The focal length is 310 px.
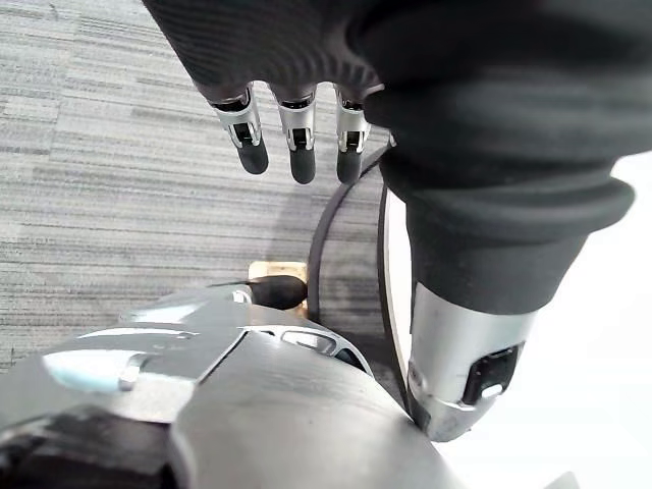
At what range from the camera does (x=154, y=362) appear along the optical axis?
83 mm

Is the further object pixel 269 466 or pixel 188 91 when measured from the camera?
pixel 188 91

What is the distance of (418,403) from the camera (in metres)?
0.090

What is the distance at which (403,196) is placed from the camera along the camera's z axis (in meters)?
0.066

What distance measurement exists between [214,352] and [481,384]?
0.080 m

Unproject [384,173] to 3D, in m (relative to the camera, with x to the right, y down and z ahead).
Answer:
(0.012, -0.019, 0.072)

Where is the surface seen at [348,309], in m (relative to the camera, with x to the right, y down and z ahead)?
(0.026, 0.102, 0.564)

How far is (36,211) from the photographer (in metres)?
0.494

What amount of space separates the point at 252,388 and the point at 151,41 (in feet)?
2.358

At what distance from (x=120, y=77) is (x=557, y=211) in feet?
2.351

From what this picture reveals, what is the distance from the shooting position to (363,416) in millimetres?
82

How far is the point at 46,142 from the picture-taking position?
1.668 feet

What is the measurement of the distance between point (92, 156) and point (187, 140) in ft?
0.514

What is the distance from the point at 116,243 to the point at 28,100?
288 millimetres

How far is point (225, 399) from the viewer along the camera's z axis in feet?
0.245

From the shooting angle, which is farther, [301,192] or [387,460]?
[301,192]

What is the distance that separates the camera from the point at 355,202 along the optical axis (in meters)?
0.604

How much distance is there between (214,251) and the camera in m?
0.542

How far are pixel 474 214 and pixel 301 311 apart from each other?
0.513 metres

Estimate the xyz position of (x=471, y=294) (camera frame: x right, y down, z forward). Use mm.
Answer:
(29, 9, 64)

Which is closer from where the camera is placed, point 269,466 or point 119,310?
point 269,466
